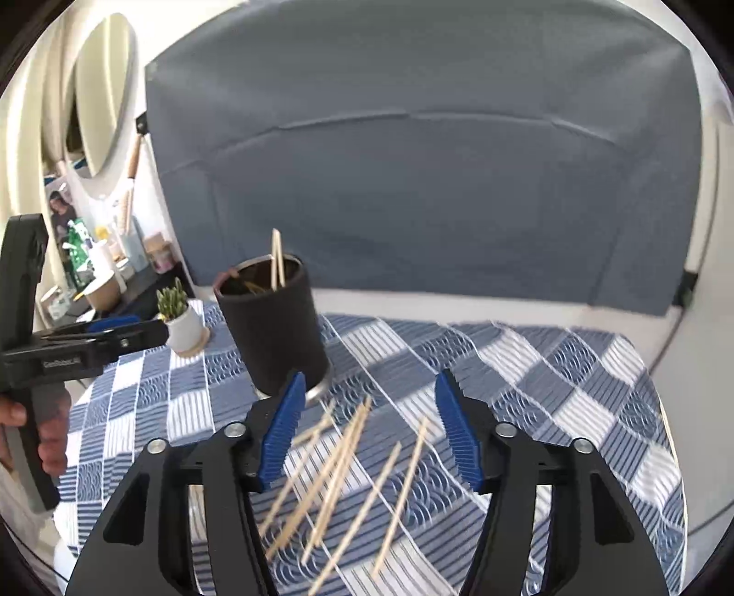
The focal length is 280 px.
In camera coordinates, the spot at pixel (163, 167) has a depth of 18.7 in.
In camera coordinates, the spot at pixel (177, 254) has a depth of 24.1 in.
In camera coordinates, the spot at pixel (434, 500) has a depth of 8.8 in.
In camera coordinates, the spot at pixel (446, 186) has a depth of 15.0 in.
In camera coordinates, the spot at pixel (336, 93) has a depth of 13.1 in.
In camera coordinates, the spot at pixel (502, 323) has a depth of 16.6 in.
